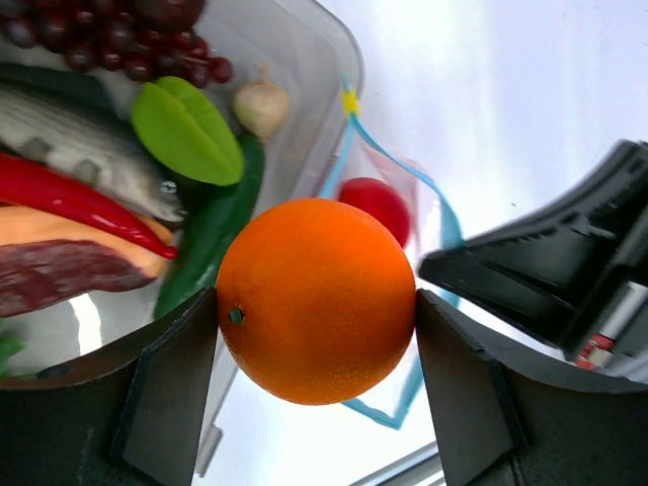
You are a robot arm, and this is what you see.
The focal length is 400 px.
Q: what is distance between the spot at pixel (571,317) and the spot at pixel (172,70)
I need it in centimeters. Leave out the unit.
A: 30.6
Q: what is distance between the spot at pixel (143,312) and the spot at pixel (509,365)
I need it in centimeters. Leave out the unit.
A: 32.1
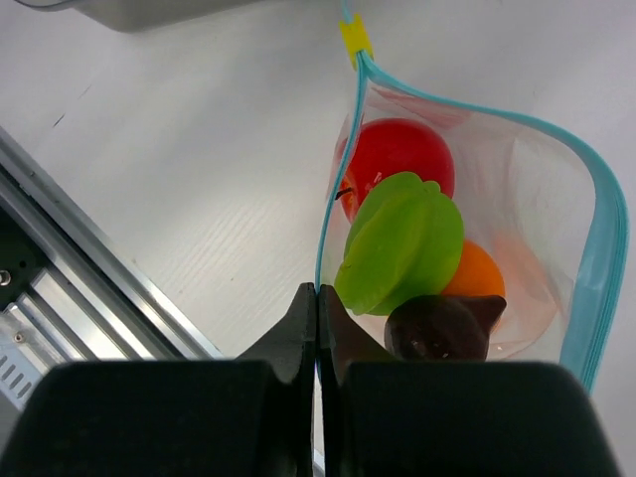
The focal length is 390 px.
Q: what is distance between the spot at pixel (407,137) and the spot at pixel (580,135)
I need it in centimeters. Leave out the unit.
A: 15.3
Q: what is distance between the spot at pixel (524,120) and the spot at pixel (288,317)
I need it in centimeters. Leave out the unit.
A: 26.9
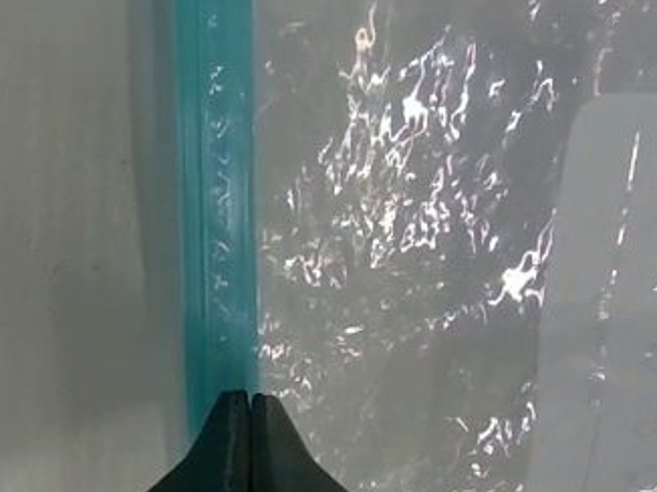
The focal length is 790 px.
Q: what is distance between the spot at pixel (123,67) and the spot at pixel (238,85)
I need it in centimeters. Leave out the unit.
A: 2.0
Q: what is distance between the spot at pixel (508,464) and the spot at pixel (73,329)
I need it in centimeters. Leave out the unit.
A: 10.4
